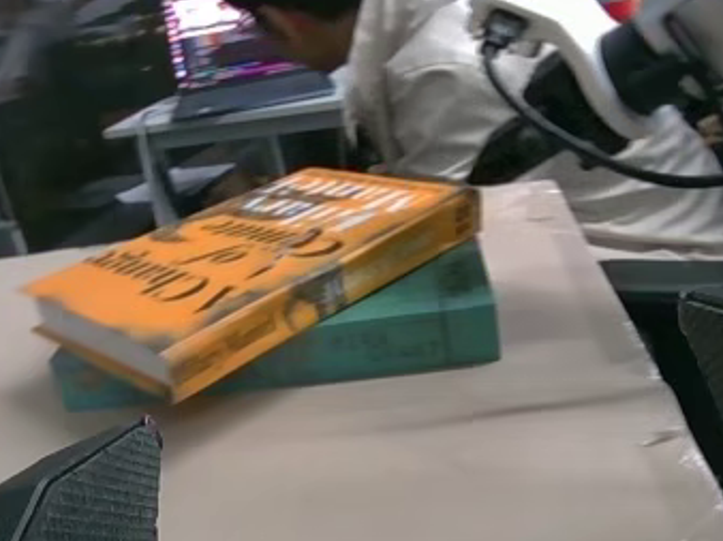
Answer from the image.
Q1. Can you tell me whether pixel (x=426, y=518) or pixel (x=420, y=358) is closer to the camera?
A1. pixel (x=426, y=518)

Q2. Can you tell me whether pixel (x=664, y=227) or pixel (x=118, y=454) is closer to the camera?
A2. pixel (x=118, y=454)

Q3. Can you tell me whether pixel (x=535, y=462) or pixel (x=623, y=366) is closer to the camera?
A3. pixel (x=535, y=462)

Q4. how far between pixel (x=664, y=227) and pixel (x=426, y=518)
(Unit: cm)
A4. 71.4cm

Q5. depth from camera for pixel (x=170, y=244)
(Unit: cm)
A5. 48.8cm

Q6. What's the as-the-crow-flies distance from pixel (x=170, y=244) to pixel (x=118, y=454) in cm?
A6. 40.2cm

